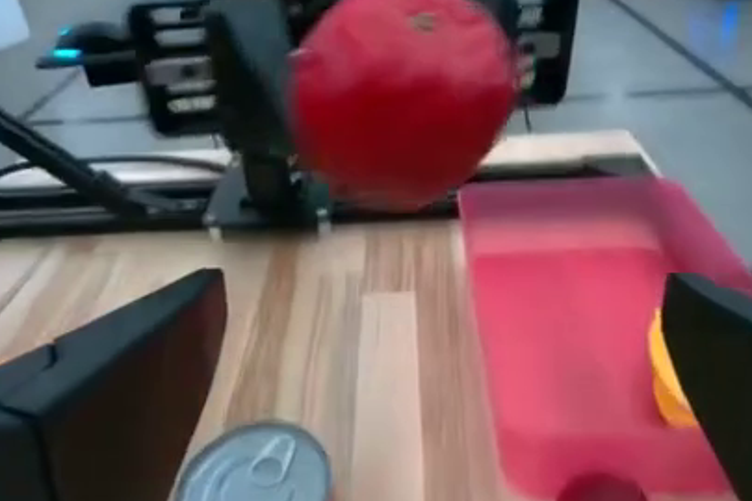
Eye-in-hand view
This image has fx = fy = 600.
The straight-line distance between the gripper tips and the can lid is 276 mm.
